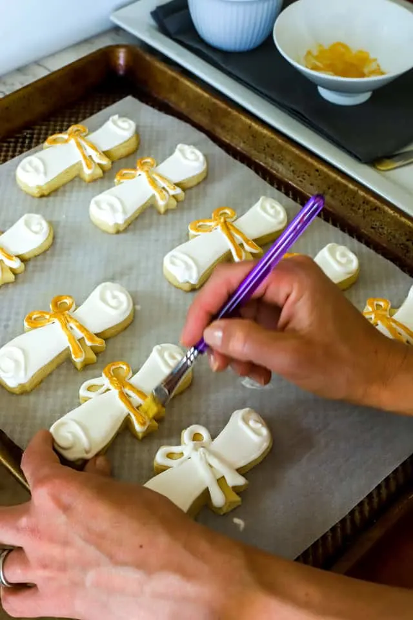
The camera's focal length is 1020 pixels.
Query: How much length does the gold icing bow at [65, 325] have? A rough figure will do.
Result: 48 mm
Query: Please compute the straight-line distance between the diploma shaped cookie at [113, 405] and the gold icing bow at [65, 325]. A rough figure will do.
Result: 64 mm
Query: For a two-finger grasp, how wide is the diploma shaped cookie at [113, 405]? A rough figure will do.
Result: 45 mm
Query: What is the true length of the diploma shaped cookie at [113, 405], not its size in pixels? A rough figure will do.
Result: 92 mm
Query: How long is the paintbrush, measured along its longest visible side? A rough figure will do.
Result: 152 mm
